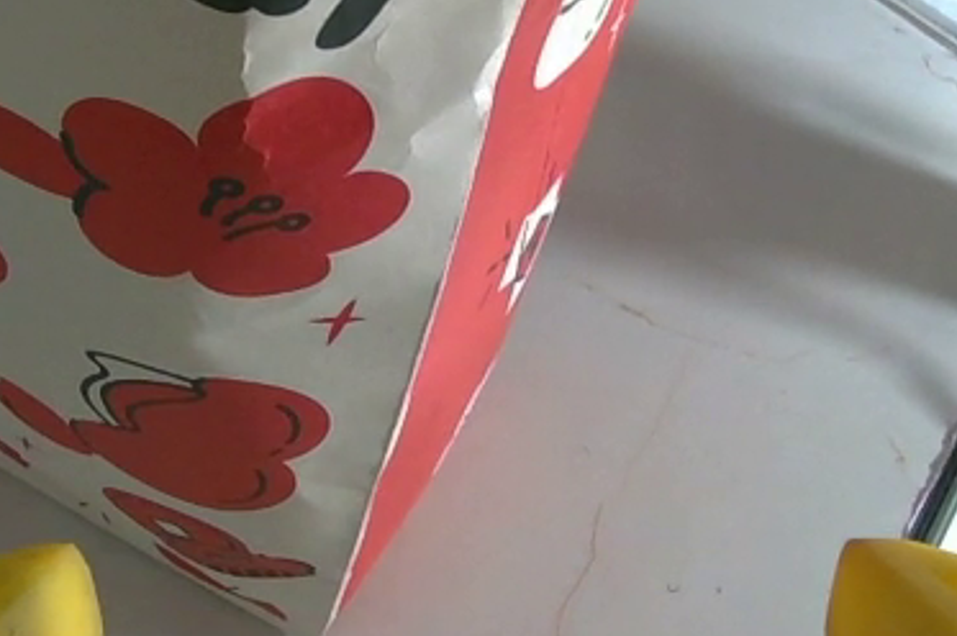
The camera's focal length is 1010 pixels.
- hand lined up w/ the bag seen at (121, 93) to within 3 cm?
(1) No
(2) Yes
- 1
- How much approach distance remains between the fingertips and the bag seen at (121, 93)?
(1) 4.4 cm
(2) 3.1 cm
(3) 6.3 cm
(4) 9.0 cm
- 1
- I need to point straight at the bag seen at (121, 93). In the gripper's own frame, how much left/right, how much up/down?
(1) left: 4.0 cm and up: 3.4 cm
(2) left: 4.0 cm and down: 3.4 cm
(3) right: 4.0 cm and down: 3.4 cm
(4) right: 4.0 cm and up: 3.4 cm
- 1
